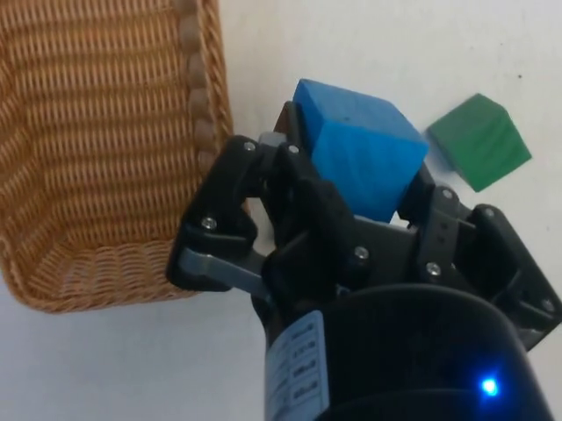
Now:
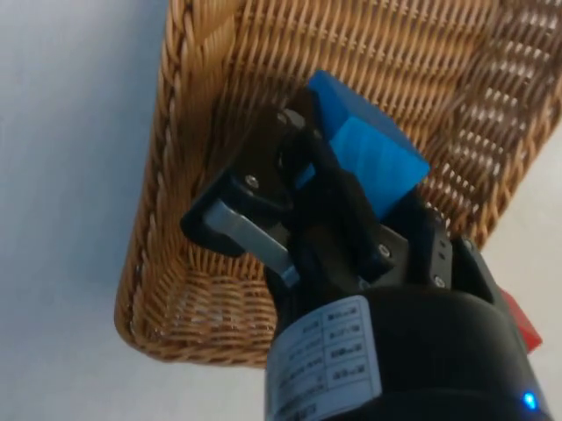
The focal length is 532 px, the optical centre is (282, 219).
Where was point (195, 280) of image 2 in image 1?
[81, 255]
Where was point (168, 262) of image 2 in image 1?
[47, 246]
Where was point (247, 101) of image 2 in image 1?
[45, 114]
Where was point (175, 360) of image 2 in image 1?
[63, 310]
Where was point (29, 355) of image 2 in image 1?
[14, 353]
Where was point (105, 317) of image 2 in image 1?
hidden
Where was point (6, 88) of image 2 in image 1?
out of view
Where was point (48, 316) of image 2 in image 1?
[11, 317]
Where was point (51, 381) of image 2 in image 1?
[38, 370]
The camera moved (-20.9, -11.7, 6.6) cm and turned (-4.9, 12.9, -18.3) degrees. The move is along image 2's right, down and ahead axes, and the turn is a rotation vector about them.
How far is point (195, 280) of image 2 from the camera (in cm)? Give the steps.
Match in image 1: (81, 255)
Lens distortion: small
Corrected for the turn = (81, 255) rotated by (4.9, -12.9, 18.3) degrees = (-64, 118)
Disparity in x = -64 − 195 = -259 px
Pixels from centre = -64 − 282 = -346 px
Depth = (focal length × move right − pixels from centre × move ahead) / disparity = (532 × (-20.9) − (-346) × 6.6) / (-259) = (-11118.8 − (-2283.6)) / (-259) = -8835.2 / (-259) = 34.1 cm
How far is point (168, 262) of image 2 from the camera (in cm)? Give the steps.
Match in image 1: (47, 246)
Lens distortion: small
Corrected for the turn = (47, 246) rotated by (4.9, -12.9, 18.3) degrees = (-103, 94)
Disparity in x = -103 − 168 = -271 px
Pixels from centre = -103 − 282 = -385 px
Depth = (focal length × move right − pixels from centre × move ahead) / disparity = (532 × (-20.9) − (-385) × 6.6) / (-271) = (-11118.8 − (-2541)) / (-271) = -8577.8 / (-271) = 31.7 cm
